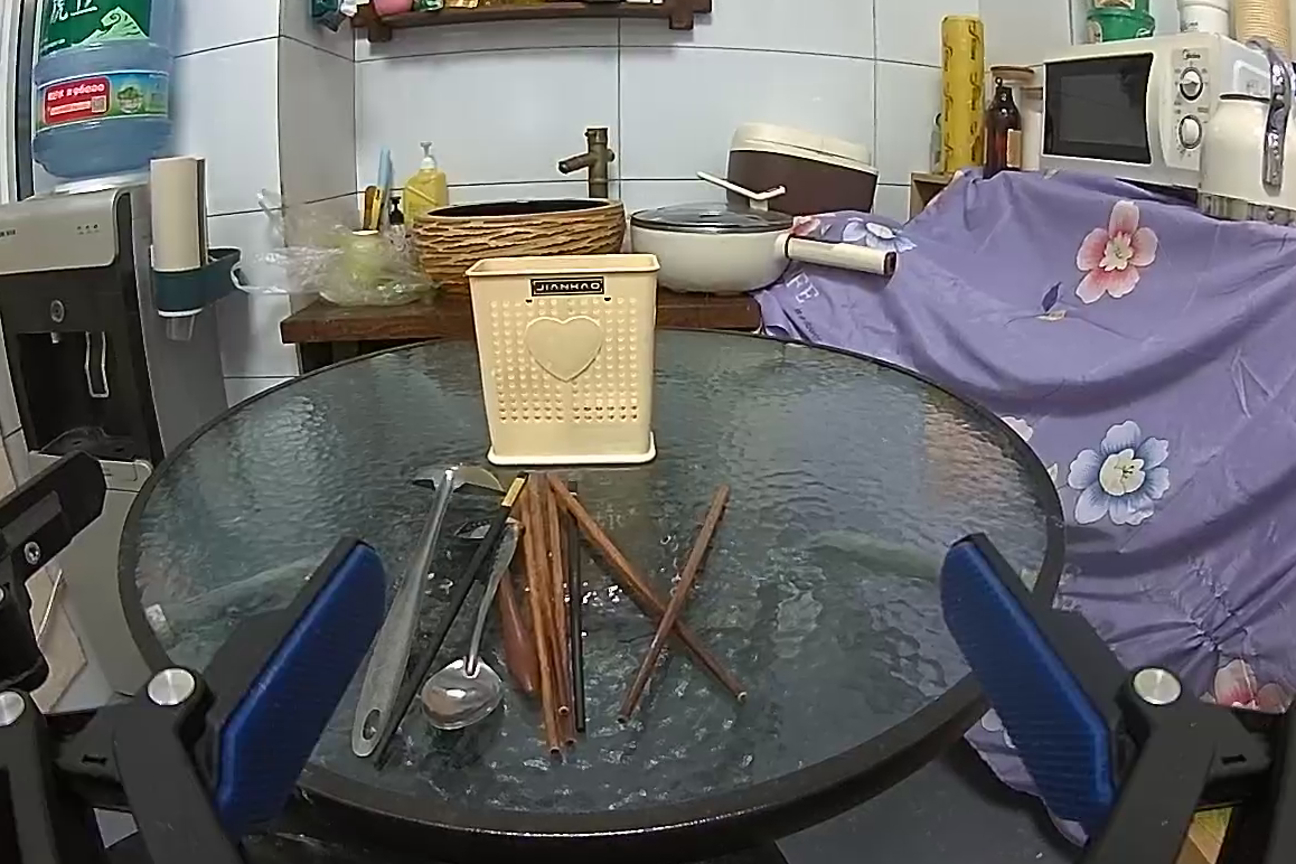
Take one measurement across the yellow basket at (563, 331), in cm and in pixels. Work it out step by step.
Physical size ≈ 13.3 cm
Edges: (480, 361), (652, 358)
Size in pixels = √((652 − 480)² + (361 − 358)²) = 172 px
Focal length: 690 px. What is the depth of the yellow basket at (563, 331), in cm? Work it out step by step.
Distance = focal length × physical size ÷ size in pixels = 690 × 13.3 ÷ 172 = 53.4 cm
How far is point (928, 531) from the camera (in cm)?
43.3
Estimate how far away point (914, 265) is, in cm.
105.2
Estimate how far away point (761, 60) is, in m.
1.46
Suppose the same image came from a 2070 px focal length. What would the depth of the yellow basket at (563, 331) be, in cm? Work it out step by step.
Distance = focal length × physical size ÷ size in pixels = 2070 × 13.3 ÷ 172 = 160.1 cm
